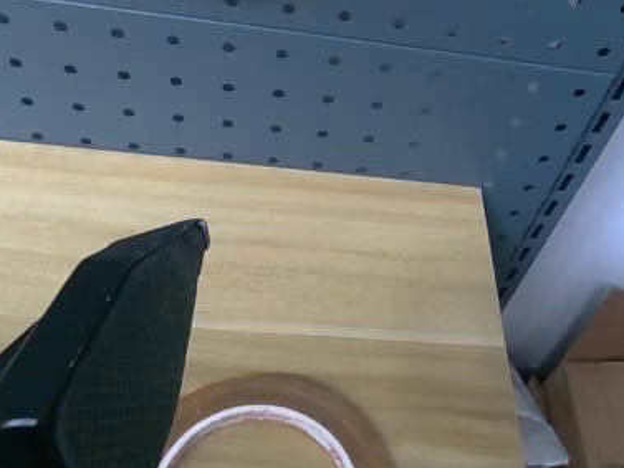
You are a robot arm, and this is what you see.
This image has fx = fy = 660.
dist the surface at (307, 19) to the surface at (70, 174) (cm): 16
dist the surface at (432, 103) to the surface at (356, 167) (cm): 7
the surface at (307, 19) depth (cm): 28
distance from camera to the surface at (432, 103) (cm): 32
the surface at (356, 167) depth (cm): 36
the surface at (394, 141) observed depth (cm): 34
